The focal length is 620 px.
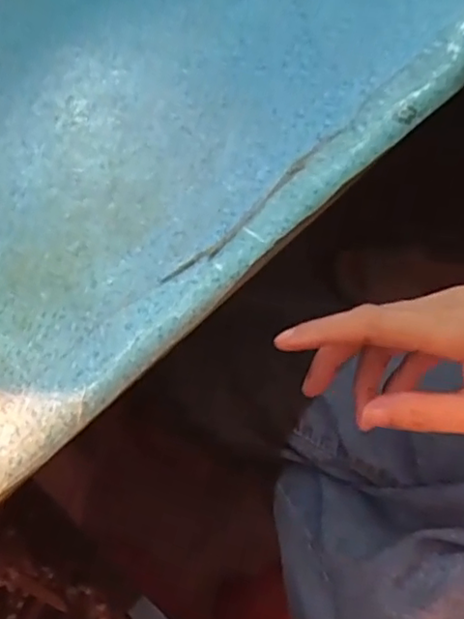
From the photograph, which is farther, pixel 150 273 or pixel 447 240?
pixel 447 240

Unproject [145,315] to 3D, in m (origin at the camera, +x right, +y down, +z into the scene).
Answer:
(-0.039, 0.003, 0.270)

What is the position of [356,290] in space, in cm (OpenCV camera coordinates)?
(18.7, -2.9, 99.3)

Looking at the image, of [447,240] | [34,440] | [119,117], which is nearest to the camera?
[34,440]

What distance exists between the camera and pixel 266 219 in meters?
0.293

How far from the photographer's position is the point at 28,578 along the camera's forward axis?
45.4 cm

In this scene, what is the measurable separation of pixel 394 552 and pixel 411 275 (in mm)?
616

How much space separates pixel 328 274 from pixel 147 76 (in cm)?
67.6

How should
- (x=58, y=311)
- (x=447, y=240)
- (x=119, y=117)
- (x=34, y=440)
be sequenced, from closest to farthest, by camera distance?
(x=34, y=440) → (x=58, y=311) → (x=119, y=117) → (x=447, y=240)

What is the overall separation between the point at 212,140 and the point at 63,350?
0.421ft

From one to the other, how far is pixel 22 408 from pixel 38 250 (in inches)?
2.99

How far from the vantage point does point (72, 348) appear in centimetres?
26.1

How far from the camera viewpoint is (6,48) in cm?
33.1

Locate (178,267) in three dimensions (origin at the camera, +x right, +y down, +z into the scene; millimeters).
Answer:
(-25, -19, 279)

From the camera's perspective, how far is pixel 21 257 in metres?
0.278

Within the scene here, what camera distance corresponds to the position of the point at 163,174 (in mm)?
300

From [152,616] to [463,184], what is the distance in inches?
24.09

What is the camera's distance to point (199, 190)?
29.8 cm

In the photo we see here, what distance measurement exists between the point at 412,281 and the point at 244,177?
719mm

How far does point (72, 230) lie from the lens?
285 millimetres

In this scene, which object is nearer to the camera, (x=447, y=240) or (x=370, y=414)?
(x=370, y=414)

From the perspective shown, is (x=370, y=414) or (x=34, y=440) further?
(x=370, y=414)

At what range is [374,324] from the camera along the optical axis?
0.276 metres
